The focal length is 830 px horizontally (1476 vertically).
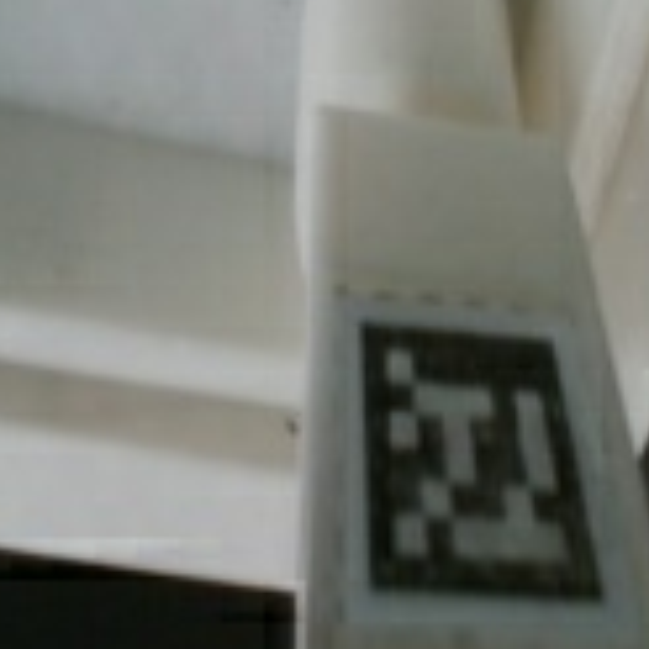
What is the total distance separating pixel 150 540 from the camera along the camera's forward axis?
14.8cm

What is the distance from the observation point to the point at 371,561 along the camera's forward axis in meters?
0.068

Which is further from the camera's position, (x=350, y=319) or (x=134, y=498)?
(x=134, y=498)

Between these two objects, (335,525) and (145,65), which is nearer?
(335,525)

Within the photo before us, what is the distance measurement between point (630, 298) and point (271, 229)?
5.8 centimetres

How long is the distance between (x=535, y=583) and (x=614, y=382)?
19 mm

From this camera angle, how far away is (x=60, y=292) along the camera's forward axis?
127mm

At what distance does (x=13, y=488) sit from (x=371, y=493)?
8.8 centimetres

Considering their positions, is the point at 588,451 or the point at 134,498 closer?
the point at 588,451

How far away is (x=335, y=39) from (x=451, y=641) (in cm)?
6.3

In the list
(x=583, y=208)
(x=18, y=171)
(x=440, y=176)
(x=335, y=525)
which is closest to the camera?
(x=335, y=525)

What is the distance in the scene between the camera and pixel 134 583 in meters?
0.208

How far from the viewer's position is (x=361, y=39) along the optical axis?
0.367 ft

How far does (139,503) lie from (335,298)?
7.0cm

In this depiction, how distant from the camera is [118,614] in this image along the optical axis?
0.700ft

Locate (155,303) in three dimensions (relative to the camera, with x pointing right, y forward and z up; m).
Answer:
(-0.025, 0.129, 0.002)

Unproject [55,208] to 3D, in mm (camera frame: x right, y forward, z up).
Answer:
(-41, 134, 10)

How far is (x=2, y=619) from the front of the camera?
0.214m

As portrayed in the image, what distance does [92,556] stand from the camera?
150mm

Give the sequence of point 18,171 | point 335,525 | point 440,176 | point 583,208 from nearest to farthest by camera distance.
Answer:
1. point 335,525
2. point 440,176
3. point 583,208
4. point 18,171

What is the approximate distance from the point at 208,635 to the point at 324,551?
0.156 meters

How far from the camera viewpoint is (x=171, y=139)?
14.3cm

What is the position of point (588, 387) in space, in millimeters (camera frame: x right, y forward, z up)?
(26, 80, -4)
